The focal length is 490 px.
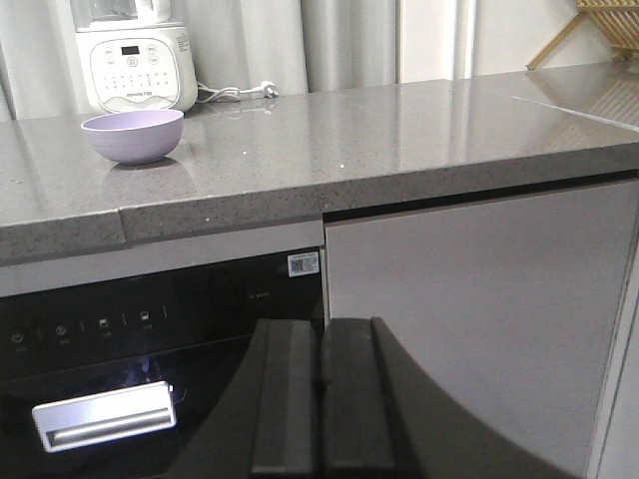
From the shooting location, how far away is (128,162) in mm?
676

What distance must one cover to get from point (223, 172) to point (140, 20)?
479mm

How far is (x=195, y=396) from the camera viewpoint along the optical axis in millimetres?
671

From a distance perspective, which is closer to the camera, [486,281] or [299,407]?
[299,407]

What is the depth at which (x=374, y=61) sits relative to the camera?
47.61 inches

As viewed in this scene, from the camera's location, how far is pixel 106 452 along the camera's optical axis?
675mm

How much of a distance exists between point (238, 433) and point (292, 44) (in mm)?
1146

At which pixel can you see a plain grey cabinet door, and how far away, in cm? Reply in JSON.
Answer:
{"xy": [469, 300], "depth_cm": 71.3}

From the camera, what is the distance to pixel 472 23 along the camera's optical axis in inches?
46.77

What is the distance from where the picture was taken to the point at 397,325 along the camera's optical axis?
69.5 centimetres

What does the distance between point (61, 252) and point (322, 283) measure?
0.309 meters

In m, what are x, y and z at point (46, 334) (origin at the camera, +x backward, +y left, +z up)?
(-0.595, 0.326, -0.132)

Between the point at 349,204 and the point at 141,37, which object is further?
the point at 141,37

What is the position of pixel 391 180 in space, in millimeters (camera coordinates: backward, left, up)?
(-607, -88, 54)

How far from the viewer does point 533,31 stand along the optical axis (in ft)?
4.110

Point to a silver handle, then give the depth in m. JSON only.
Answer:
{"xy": [105, 417], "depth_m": 0.653}

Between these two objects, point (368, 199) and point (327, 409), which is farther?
point (368, 199)

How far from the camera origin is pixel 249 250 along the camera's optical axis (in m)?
0.610

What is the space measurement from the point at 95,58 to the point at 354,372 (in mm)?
951
